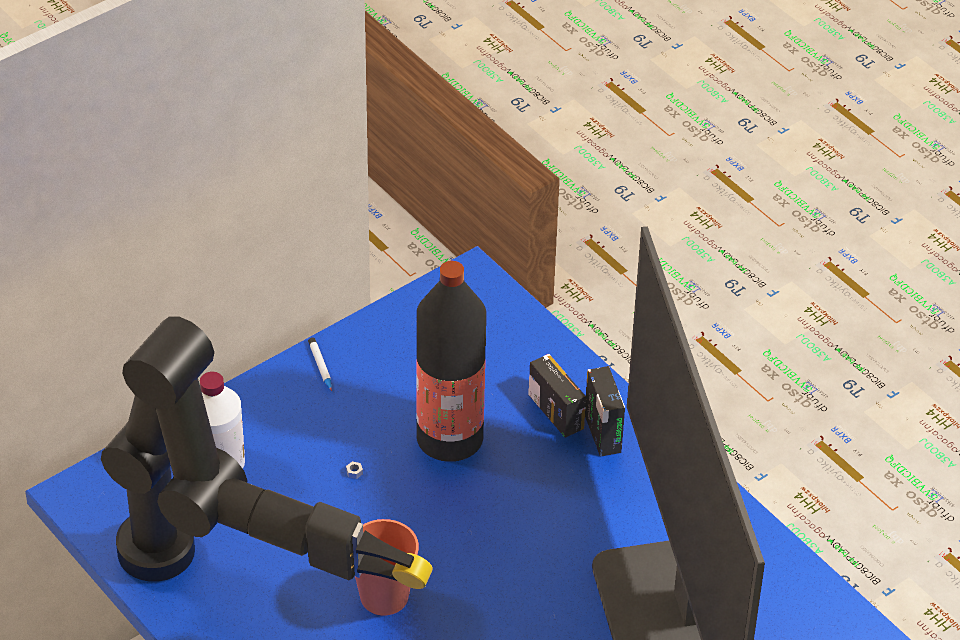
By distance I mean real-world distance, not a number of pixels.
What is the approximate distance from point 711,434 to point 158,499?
661 mm

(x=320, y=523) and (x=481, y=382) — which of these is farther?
(x=481, y=382)

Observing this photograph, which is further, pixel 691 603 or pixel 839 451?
pixel 839 451

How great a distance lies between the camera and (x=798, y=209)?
16.707 ft

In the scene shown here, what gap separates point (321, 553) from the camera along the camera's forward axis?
3.21 m

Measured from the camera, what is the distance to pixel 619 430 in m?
3.56

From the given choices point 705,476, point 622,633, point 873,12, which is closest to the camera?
point 705,476

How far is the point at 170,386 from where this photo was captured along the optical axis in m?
3.13

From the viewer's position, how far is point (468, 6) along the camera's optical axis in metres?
5.48

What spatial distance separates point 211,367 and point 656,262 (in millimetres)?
1059

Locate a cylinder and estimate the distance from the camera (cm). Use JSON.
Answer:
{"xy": [413, 573], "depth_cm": 317.5}

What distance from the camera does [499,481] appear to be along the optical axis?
3556 mm

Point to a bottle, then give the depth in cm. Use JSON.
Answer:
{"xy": [450, 368], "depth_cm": 344.9}

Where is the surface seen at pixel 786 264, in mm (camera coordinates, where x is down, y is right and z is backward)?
(-101, 556, -4992)

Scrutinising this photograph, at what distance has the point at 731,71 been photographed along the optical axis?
17.575 feet

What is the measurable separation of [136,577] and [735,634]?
0.80 metres

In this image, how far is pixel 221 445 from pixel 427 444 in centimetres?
27.0

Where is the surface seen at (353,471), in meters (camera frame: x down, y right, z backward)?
(0.195, -0.163, -3.550)

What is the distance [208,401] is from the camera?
3.46 metres
